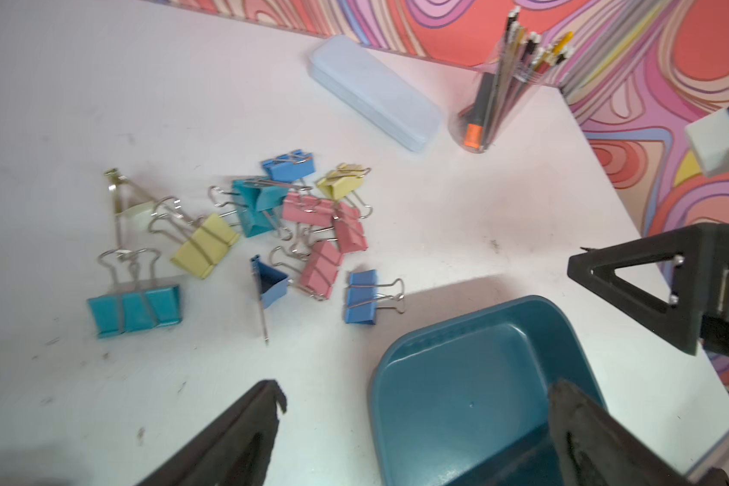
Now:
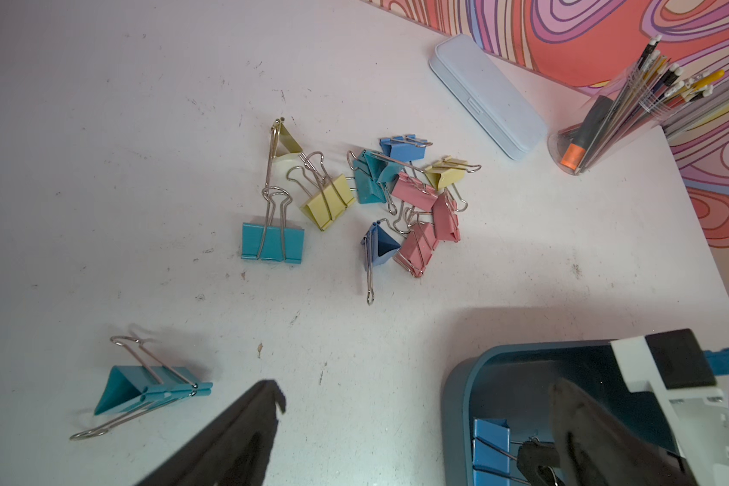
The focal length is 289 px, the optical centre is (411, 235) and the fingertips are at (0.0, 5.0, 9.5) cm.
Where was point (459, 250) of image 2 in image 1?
[370, 258]
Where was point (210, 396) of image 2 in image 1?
out of view
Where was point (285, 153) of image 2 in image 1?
[137, 204]
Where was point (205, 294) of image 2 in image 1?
[56, 393]
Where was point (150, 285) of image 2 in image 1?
out of view
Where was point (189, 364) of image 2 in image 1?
[44, 484]
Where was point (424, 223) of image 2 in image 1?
[323, 241]
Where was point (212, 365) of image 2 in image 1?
[77, 474]
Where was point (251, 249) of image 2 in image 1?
[110, 324]
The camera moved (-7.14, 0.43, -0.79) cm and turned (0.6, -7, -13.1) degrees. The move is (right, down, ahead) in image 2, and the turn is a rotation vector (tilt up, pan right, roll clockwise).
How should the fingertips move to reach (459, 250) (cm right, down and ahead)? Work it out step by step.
Same point in image 1: (370, 258)
Lens distortion: small
With the camera's turn undone = (370, 258) rotated by (-0.6, 7, 13.1) degrees = (401, 255)
Disparity in x = 401 - 459 = -58 px
Pixels from centre = 401 - 411 = -10 px
Depth = (focal length * move right - pixels from centre * move ahead) / disparity = (289 * (-7.14) - (-10) * (-0.79)) / (-58) = (-2063.46 - 7.9) / (-58) = -2071.36 / (-58) = 35.7 cm
Right of the camera = (x - centre x) * depth / focal length = (459 - 411) * 35.7 / 289 = 5.9 cm
Down from the camera = (y - centre y) * depth / focal length = (250 - 235) * 35.7 / 289 = 1.9 cm
Offset = (right, down, depth) - fingertips = (5.9, 1.9, 35.7) - (0.0, 5.0, 9.5) = (5.9, -3.1, 26.2) cm
If I closed now, would that point be between the fingertips? no
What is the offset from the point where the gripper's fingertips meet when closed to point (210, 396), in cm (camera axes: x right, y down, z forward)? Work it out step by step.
Same point in image 1: out of view, so can't triangulate
Estimated depth ~ 22.3 cm
Right of the camera ~ -15.6 cm
Down from the camera ~ 11.7 cm
Offset = (right, down, depth) - fingertips = (-15.6, 11.7, 22.3) - (0.0, 5.0, 9.5) = (-15.6, 6.7, 12.8) cm
If I closed now, would that point be between the fingertips? no
